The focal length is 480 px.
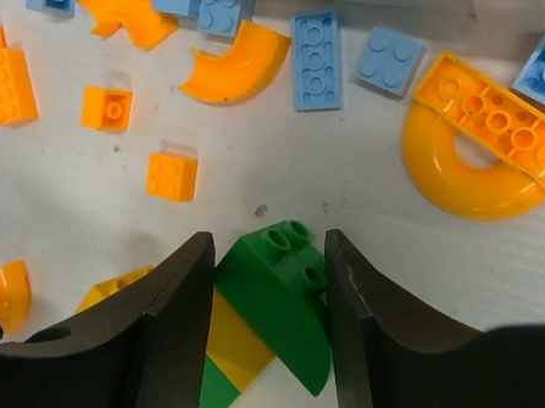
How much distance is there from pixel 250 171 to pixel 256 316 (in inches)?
2.20

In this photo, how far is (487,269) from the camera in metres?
0.14

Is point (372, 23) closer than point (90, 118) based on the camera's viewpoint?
Yes

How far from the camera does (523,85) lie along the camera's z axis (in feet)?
0.41

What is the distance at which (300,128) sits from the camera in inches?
6.44

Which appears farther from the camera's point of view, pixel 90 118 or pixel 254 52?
pixel 90 118

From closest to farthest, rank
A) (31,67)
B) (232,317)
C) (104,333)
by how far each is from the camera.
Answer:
(104,333) → (232,317) → (31,67)

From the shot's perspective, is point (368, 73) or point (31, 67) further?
point (31, 67)

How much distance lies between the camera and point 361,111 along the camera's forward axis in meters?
0.15

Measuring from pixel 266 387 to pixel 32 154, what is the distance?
14.7cm

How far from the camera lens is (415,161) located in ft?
0.48

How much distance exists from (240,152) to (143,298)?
9.1 centimetres

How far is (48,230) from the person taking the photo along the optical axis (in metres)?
0.23

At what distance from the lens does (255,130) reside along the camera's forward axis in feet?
0.56

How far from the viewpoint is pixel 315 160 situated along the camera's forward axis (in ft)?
0.54

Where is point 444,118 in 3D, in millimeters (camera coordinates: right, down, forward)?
(50, -25, 136)

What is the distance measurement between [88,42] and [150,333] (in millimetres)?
159

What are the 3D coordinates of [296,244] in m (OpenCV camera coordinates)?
(0.008, 0.013, 0.155)

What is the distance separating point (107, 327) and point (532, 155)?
0.11m

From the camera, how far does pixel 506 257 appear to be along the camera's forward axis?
0.464ft

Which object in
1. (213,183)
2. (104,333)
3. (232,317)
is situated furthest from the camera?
(213,183)

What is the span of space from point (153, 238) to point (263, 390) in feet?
0.24

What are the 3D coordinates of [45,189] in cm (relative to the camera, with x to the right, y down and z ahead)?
(-10.3, -0.7, 22.2)
